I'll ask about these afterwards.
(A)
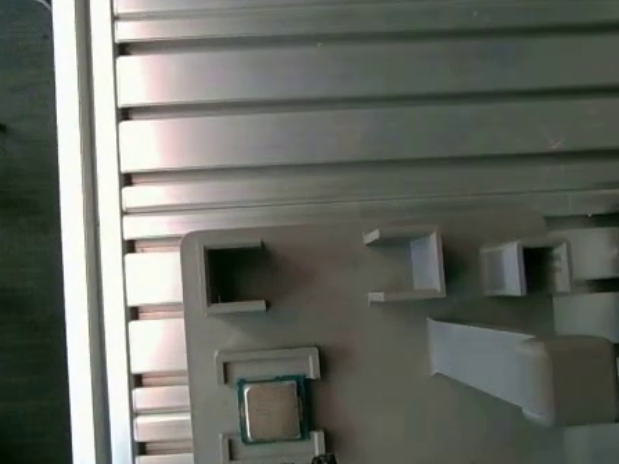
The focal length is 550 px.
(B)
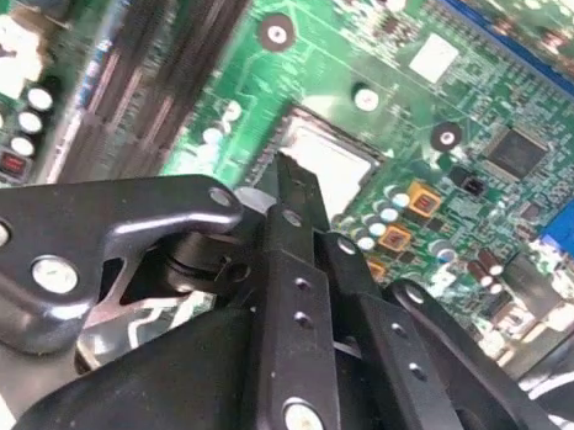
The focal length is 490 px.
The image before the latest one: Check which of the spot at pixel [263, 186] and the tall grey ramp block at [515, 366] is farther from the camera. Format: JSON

{"estimate": "spot at pixel [263, 186]"}

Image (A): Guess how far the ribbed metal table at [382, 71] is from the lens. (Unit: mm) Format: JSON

{"estimate_mm": 347}

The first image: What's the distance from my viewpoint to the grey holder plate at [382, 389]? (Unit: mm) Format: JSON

{"estimate_mm": 320}

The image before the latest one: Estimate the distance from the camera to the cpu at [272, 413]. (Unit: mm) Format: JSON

{"estimate_mm": 299}

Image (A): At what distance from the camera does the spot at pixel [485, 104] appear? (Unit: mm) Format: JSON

{"estimate_mm": 351}

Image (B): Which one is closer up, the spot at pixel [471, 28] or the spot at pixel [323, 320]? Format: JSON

{"estimate": "spot at pixel [323, 320]"}

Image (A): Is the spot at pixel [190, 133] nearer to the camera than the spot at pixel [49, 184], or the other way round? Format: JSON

{"estimate": "spot at pixel [190, 133]"}

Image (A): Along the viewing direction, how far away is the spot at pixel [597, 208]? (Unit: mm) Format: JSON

{"estimate_mm": 351}

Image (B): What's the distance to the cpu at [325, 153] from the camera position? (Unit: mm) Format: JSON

{"estimate_mm": 177}

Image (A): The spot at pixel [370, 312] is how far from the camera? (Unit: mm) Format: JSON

{"estimate_mm": 324}

